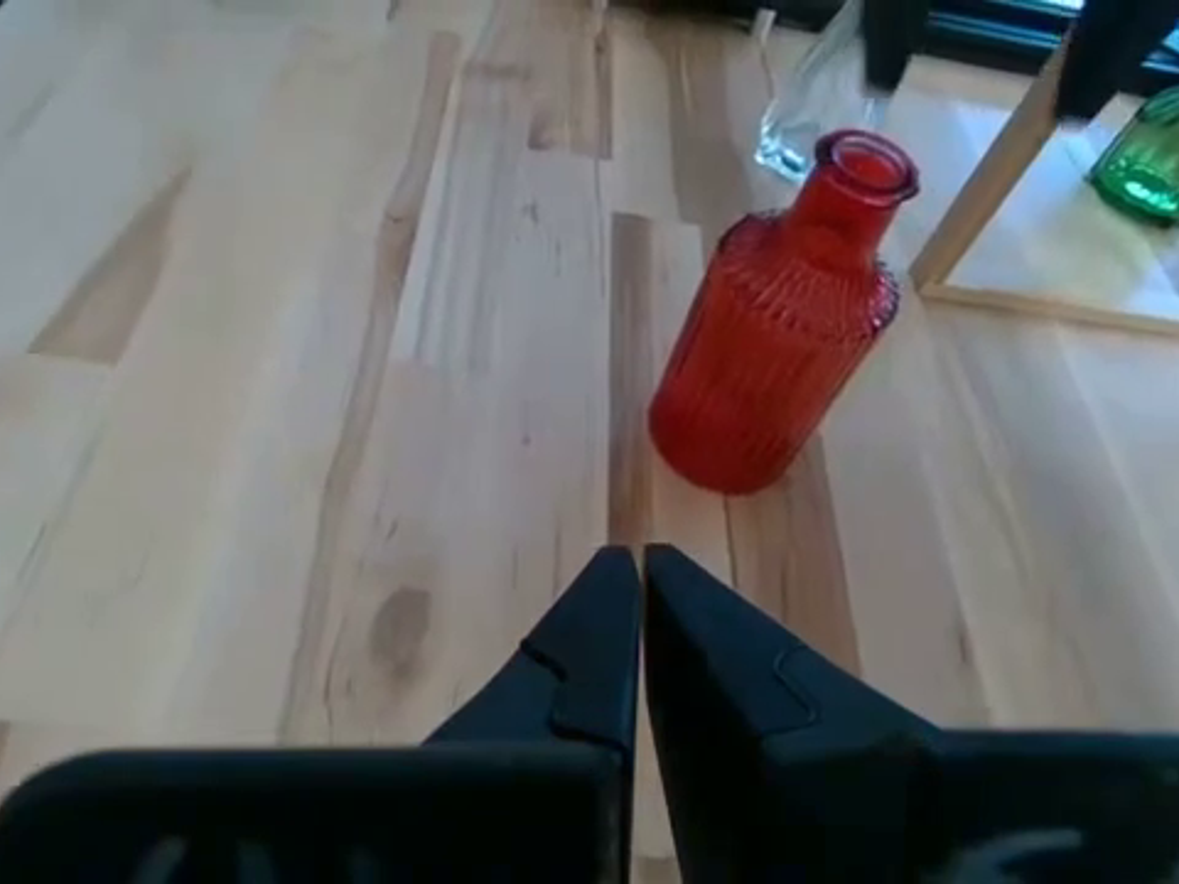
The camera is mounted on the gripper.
I'm curious how long the red vase at x=799, y=293 is. Reply in plain English.
Answer: It comes to about 130 mm.
Before I do anything, I need to know how wide the red vase at x=799, y=293 is. Reply in plain English.
Answer: 56 mm, roughly.
How far does the red vase at x=799, y=293 lie from the point of view of this shot? Reply in plain English.
Answer: Close to 236 mm.
